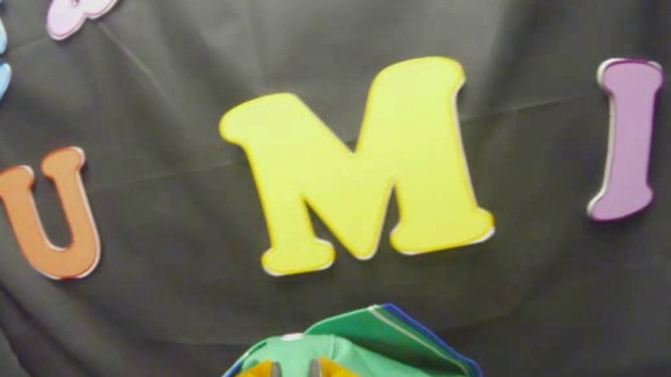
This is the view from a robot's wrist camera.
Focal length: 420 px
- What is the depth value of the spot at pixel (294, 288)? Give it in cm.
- about 68.4 cm
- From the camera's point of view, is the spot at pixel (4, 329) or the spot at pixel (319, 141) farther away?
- the spot at pixel (4, 329)
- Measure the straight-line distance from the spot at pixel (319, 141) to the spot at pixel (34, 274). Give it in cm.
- about 75.6 cm
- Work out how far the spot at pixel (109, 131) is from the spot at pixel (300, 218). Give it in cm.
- about 39.4 cm
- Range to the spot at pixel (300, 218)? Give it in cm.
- about 64.5 cm
